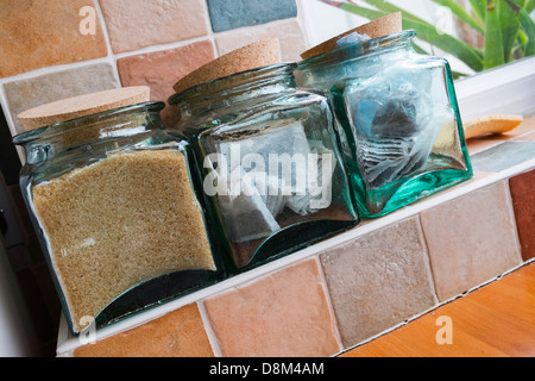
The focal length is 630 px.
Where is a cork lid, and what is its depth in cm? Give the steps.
Position in the image: (82, 106)
Edge pixels: (19, 119), (149, 91)
Apparent size = sqrt((149 - 19)^2 + (119 - 91)^2) = 133 px
Actual size: about 8.8 cm
Depth = focal length * actual size / apparent size = 630 * 8.8 / 133 = 41.7 cm
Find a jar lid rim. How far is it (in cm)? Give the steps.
Position in the image: (93, 116)
Edge pixels: (13, 138), (162, 101)
Apparent size = sqrt((162 - 13)^2 + (138 - 101)^2) = 154 px
Actual size: about 9.8 cm
Depth = focal length * actual size / apparent size = 630 * 9.8 / 154 = 40.1 cm
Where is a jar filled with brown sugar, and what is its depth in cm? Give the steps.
Position in the image: (114, 205)
Edge pixels: (76, 98), (152, 305)
Apparent size = sqrt((152 - 76)^2 + (305 - 98)^2) = 221 px
Actual size: about 14.2 cm
Depth = focal length * actual size / apparent size = 630 * 14.2 / 221 = 40.5 cm
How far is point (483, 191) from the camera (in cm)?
49.3
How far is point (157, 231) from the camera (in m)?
0.413
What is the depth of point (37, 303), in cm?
54.6
